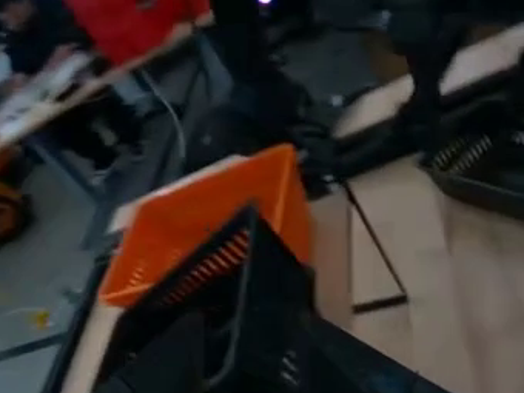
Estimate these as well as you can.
- Estimate the distance between the camera and the orange basket seen at (176,219). In centimetres, please. Digits only.
= 44.1
- How far left or right should I steer the arm to line up with the orange basket seen at (176,219)? In centimetres, please. Digits only. Use signs: + is right.
= -4.4
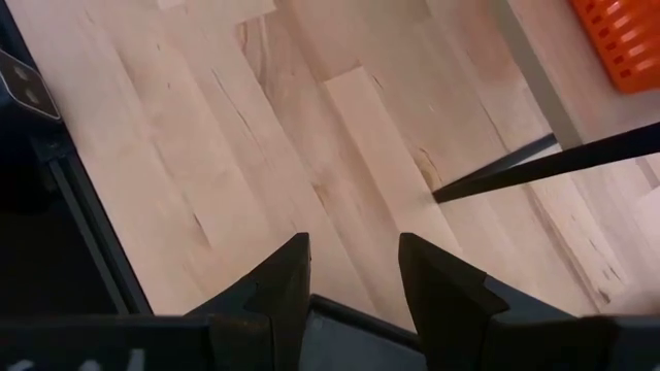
- Estimate the distance between the camera and the orange basket seen at (620,21). In centimetres, please. Digits only.
= 15.0
- How far left or right should I steer the arm to line up with the orange basket seen at (620,21)? In centimetres, please. Digits only. Count right as positive.
= 12.0
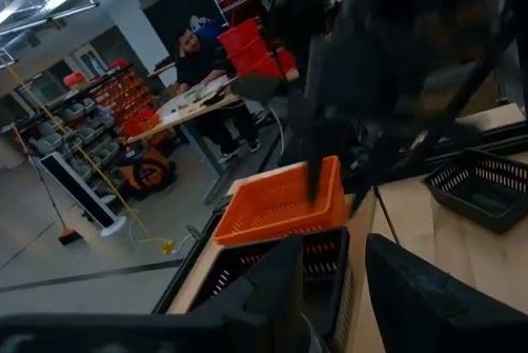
- Estimate the distance between the camera and the orange basket seen at (271,212). In centimetres, please. Digits only.
= 48.8
- How far left or right should I steer the arm to line up with the orange basket seen at (271,212)? In centimetres, please. Digits only. Count right as positive.
= -6.4
